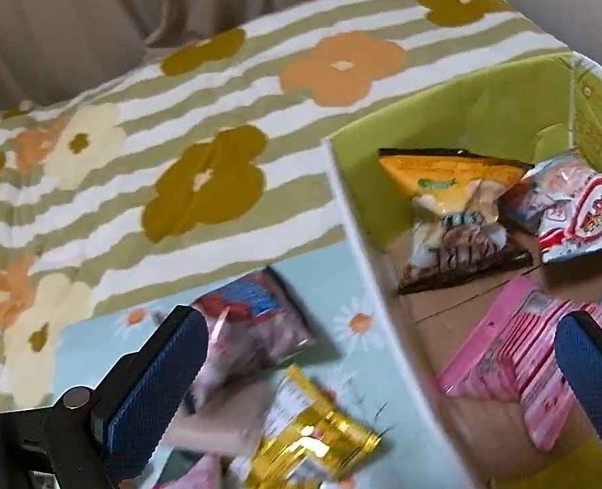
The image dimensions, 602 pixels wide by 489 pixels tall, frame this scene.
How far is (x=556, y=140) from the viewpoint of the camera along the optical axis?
0.343 m

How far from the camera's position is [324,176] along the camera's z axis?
2.326 feet

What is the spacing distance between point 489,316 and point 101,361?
39.1 centimetres

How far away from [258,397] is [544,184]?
0.283 m

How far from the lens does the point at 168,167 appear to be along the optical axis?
0.845 metres

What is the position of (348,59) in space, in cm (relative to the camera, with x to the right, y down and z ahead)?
(10.0, -42.6, 87.9)

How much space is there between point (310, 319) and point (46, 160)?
103.4 centimetres

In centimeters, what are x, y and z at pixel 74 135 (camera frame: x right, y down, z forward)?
(-64.7, -27.4, 100.0)

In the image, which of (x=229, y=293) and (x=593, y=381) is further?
(x=229, y=293)

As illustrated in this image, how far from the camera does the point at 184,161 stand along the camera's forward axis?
83.6 centimetres

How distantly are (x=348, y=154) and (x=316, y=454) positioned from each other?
8.82 inches

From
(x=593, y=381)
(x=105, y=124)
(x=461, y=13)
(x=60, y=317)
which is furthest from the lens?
(x=105, y=124)

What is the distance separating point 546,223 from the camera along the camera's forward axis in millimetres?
278

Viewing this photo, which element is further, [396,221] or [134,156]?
[134,156]

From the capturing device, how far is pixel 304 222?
66.3 centimetres

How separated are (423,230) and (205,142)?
25.87 inches

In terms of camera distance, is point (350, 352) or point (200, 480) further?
point (350, 352)

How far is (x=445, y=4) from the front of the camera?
918 millimetres

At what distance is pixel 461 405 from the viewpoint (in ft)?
0.925

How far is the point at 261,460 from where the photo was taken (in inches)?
10.60

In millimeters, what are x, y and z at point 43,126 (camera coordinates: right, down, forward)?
(-906, -358, 1171)

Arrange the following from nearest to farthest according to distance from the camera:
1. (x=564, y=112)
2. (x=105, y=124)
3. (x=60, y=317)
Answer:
(x=564, y=112), (x=60, y=317), (x=105, y=124)

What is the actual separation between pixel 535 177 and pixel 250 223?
1.597 feet
